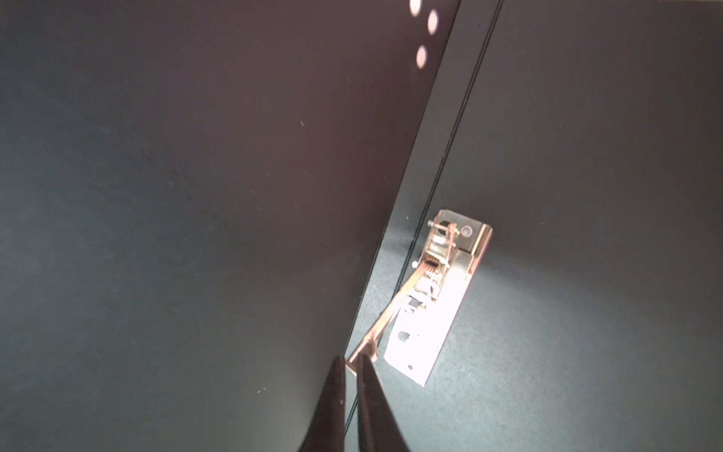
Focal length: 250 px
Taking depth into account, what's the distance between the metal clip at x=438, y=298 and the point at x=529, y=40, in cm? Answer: 13.0 centimeters
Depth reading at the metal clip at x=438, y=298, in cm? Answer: 14.7 centimeters
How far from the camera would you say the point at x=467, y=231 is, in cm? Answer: 13.8 centimeters
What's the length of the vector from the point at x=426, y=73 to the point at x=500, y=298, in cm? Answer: 12.2 centimeters
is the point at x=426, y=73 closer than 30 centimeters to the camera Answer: yes
